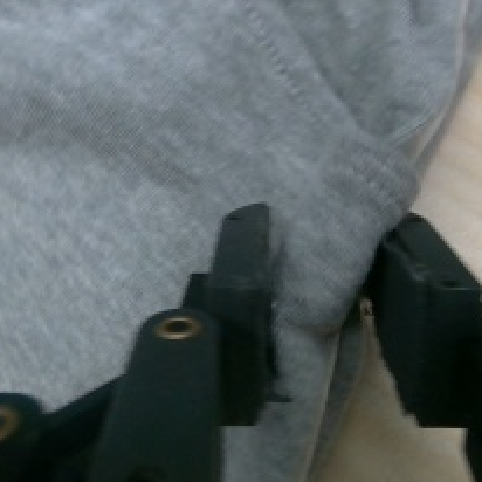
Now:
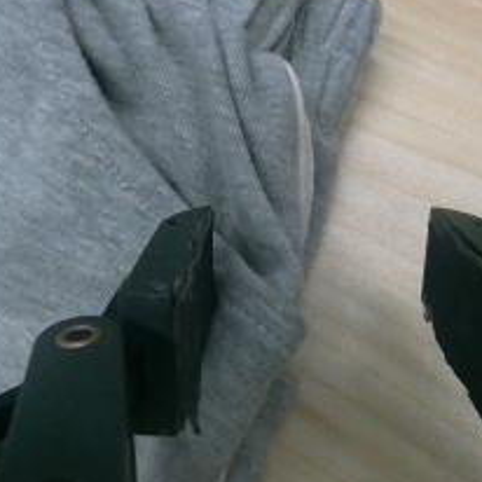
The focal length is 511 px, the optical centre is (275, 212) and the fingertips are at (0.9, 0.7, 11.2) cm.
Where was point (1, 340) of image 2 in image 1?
[143, 203]
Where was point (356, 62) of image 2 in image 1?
out of view
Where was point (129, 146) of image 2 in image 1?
[290, 28]
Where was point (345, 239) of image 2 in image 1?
[465, 154]
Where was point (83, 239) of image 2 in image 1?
[238, 113]
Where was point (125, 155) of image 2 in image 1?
[284, 37]
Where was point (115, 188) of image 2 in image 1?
[271, 69]
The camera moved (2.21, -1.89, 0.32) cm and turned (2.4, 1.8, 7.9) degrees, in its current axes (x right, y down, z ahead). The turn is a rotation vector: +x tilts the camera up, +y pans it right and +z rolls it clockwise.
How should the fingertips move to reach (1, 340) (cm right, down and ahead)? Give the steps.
Match in image 1: (143, 203)
Lens distortion: small
Corrected for the turn = (143, 203) rotated by (-2.4, -1.8, -7.9) degrees = (127, 244)
Shift in x = 127 - 1 = 126 px
Pixels from centre = 127 - 275 = -148 px
Depth = (focal length * move right - pixels from centre * move ahead) / shift = (511 * 2.21 - (-148) * 0.32) / 126 = (1129.31 - (-47.36)) / 126 = 1176.67 / 126 = 9.3 cm
Right of the camera = (x - centre x) * depth / focal length = (1 - 275) * 9.3 / 511 = -5.0 cm
Down from the camera = (y - centre y) * depth / focal length = (340 - 212) * 9.3 / 511 = 2.3 cm
From the fingertips = (right, down, depth) - fingertips = (-5.0, 2.3, 9.3) - (0.9, 0.7, 11.2) = (-5.9, 1.6, -1.9) cm
Would the fingertips close on that exact spot? no
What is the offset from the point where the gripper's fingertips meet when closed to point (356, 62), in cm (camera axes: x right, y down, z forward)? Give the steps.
Match in image 1: out of view, so can't triangulate
Depth by eye: about 13.3 cm
Right of the camera = (x - centre x) * depth / focal length = (356 - 275) * 13.3 / 511 = 2.1 cm
Down from the camera = (y - centre y) * depth / focal length = (62 - 212) * 13.3 / 511 = -3.9 cm
From the fingertips = (right, down, depth) - fingertips = (2.1, -3.9, 13.3) - (0.9, 0.7, 11.2) = (1.2, -4.6, 2.1) cm
Would the fingertips close on that exact spot? no
